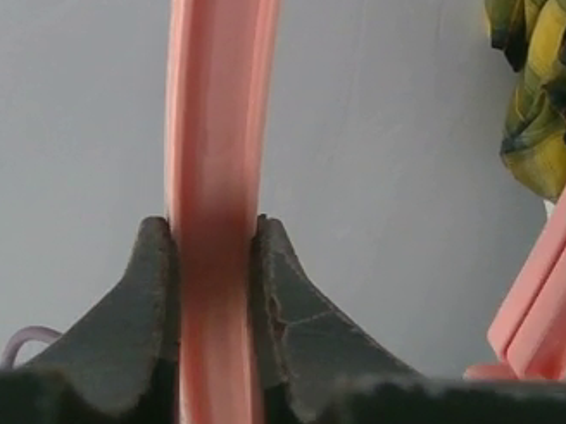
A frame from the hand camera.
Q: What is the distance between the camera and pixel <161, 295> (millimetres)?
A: 102mm
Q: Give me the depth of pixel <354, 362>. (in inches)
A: 3.3in
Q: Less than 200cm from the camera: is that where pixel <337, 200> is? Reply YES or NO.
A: YES
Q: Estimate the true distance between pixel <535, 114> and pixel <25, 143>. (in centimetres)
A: 40.2cm
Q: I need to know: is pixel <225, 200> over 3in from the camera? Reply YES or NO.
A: YES
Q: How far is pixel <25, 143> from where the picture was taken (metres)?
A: 0.601m
